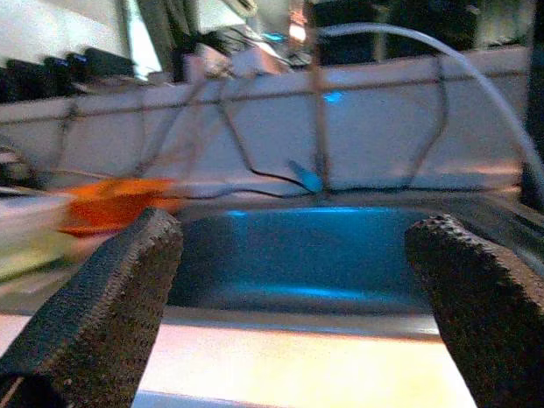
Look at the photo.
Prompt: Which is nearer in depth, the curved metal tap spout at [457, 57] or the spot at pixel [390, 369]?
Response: The spot at pixel [390, 369].

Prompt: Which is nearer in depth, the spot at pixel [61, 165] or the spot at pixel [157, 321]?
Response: The spot at pixel [157, 321].

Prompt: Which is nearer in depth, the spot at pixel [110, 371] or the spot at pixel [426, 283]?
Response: The spot at pixel [110, 371].

